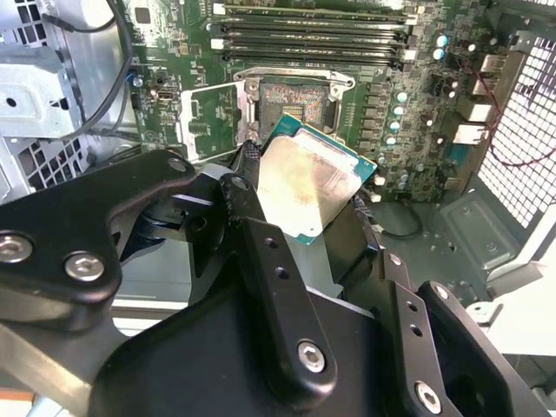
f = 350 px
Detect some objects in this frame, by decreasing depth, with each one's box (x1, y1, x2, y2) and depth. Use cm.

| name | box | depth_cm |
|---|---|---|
| black cable | [88, 144, 142, 172] | 34.5 |
| black cable | [110, 131, 141, 142] | 34.0 |
| black cable | [89, 83, 129, 136] | 33.4 |
| black cable | [381, 201, 424, 240] | 32.5 |
| green computer motherboard | [122, 0, 503, 202] | 28.8 |
| black cable | [42, 14, 116, 34] | 27.4 |
| red wire | [473, 70, 556, 168] | 26.5 |

